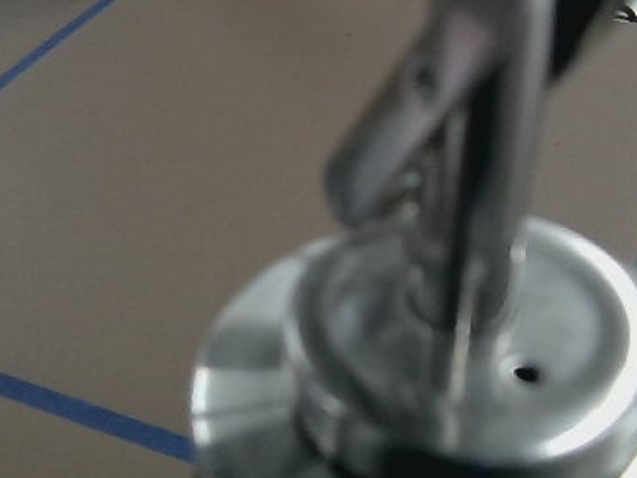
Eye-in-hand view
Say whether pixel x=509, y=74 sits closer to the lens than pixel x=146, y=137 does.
Yes.

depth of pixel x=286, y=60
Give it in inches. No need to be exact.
The depth is 20 inches.

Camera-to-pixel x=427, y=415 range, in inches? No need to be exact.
Roughly 4 inches from the viewpoint.

